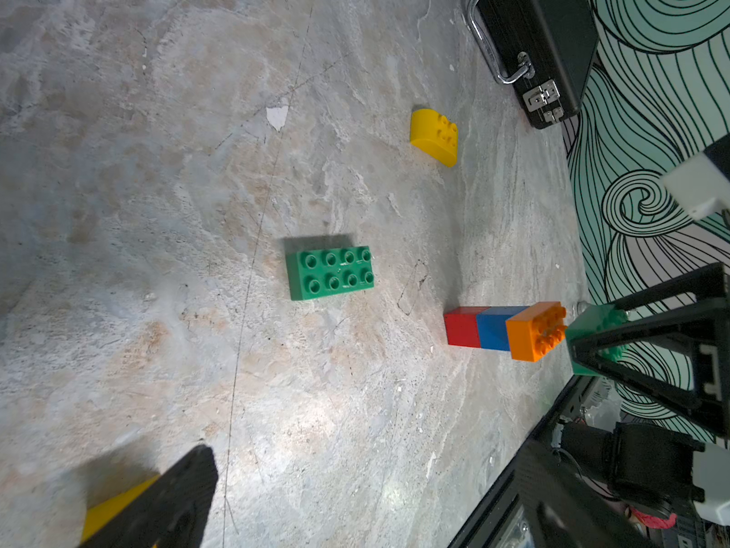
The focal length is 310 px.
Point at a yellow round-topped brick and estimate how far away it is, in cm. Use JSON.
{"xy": [434, 137], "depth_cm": 30.7}
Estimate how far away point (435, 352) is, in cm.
31.7
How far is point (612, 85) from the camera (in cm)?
55.3
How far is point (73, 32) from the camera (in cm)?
16.0
